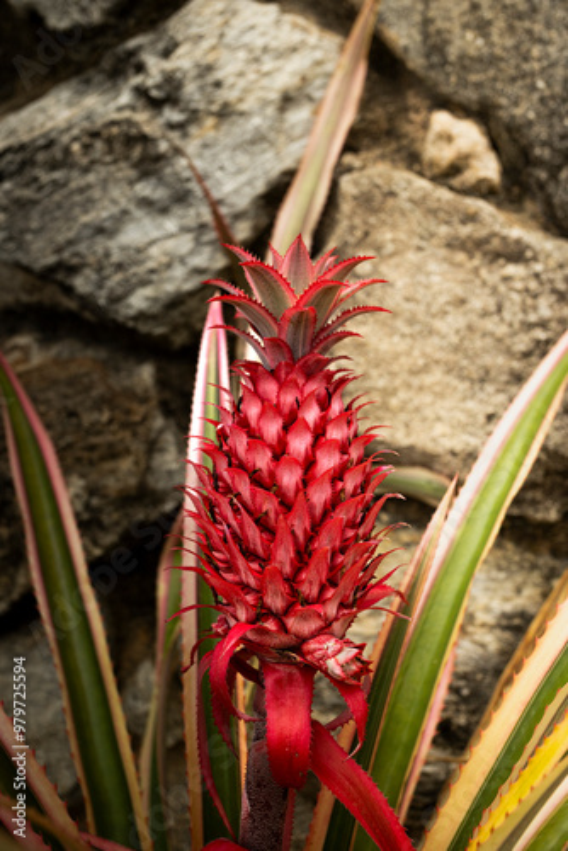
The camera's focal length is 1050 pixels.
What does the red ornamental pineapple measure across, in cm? 7.5 cm
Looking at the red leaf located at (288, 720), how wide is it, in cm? 1.7 cm
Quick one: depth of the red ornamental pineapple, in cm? 42.2 cm
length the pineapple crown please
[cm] 7.3 cm
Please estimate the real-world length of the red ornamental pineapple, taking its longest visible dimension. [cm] 22.1 cm
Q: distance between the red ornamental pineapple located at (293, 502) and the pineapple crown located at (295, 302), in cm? 8.4 cm
